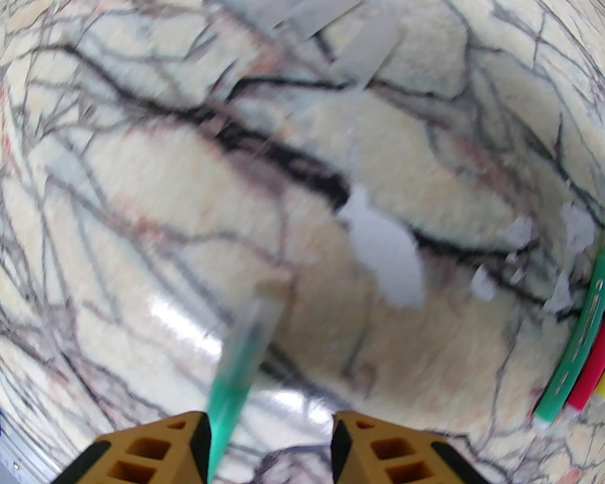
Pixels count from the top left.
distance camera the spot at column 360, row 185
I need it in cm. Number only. 11
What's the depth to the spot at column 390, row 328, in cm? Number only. 11
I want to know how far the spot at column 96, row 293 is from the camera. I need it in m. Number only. 0.13
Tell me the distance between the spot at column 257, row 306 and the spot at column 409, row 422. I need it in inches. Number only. 3
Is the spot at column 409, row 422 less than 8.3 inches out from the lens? yes
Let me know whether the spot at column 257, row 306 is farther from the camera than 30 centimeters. no
